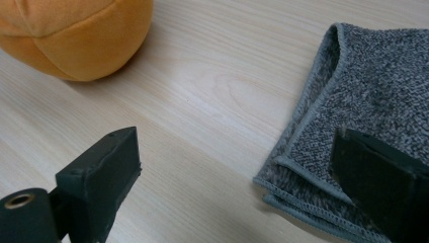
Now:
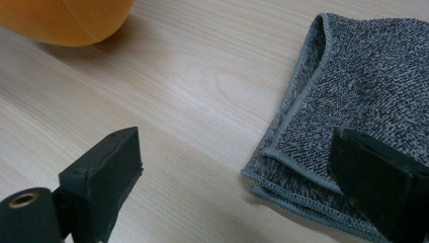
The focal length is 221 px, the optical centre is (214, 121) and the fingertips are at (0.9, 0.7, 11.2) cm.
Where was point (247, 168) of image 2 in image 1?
[259, 176]
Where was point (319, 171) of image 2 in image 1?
[332, 181]
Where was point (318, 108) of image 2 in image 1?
[331, 118]
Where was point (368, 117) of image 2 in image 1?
[383, 129]
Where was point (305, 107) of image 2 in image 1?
[318, 117]
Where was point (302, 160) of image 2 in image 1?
[314, 170]
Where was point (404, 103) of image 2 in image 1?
[420, 116]
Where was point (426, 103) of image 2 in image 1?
out of view
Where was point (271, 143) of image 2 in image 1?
[284, 151]
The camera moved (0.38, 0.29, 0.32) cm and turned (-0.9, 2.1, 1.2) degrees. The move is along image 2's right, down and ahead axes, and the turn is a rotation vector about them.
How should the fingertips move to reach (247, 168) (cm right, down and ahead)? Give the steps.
Same point in image 1: (259, 176)
Lens distortion: small
Corrected for the turn = (259, 176) rotated by (0.9, -2.1, -1.2) degrees = (252, 171)
Parallax in x = 252 - 247 = 5 px, too small to triangulate
Depth ≈ 14.9 cm
Right of the camera = (x - centre x) · depth / focal length = (247 - 214) · 14.9 / 221 = 2.2 cm
Down from the camera = (y - centre y) · depth / focal length = (168 - 121) · 14.9 / 221 = 3.2 cm
Offset = (right, down, depth) - fingertips = (2.2, 3.2, 14.9) - (0.9, 0.7, 11.2) = (1.3, 2.5, 3.7) cm
Would the fingertips close on that exact spot? no
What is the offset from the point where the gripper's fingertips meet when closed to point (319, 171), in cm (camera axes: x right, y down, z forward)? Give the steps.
Same point in image 1: (332, 181)
Lens distortion: small
Corrected for the turn = (332, 181) rotated by (0.9, -2.1, -1.2) degrees = (322, 174)
Parallax in x = 322 - 319 = 3 px, too small to triangulate
Depth ≈ 13.5 cm
Right of the camera = (x - centre x) · depth / focal length = (319 - 214) · 13.5 / 221 = 6.4 cm
Down from the camera = (y - centre y) · depth / focal length = (171 - 121) · 13.5 / 221 = 3.1 cm
Offset = (right, down, depth) - fingertips = (6.4, 3.1, 13.5) - (0.9, 0.7, 11.2) = (5.5, 2.4, 2.3) cm
Would the fingertips close on that exact spot? no
